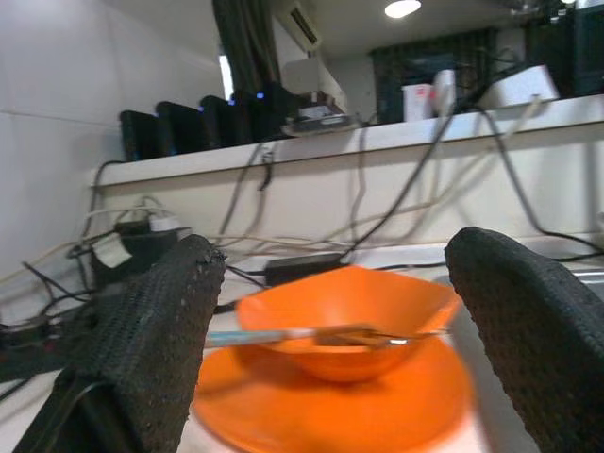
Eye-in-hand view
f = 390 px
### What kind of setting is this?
It is an indoor room, with a pale work surface below a white ledge and many cables.

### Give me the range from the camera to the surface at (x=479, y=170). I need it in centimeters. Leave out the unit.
60.3

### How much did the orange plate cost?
Can't tell from the photo.

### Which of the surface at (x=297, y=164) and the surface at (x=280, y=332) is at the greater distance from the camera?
surface at (x=297, y=164)

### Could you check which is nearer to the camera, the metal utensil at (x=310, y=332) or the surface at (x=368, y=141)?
metal utensil at (x=310, y=332)

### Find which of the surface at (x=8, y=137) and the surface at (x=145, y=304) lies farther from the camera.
surface at (x=8, y=137)

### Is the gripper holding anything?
No, its two dark fingers are spread apart and don't appear to be holding anything.

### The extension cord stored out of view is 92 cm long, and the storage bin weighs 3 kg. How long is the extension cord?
92 cm

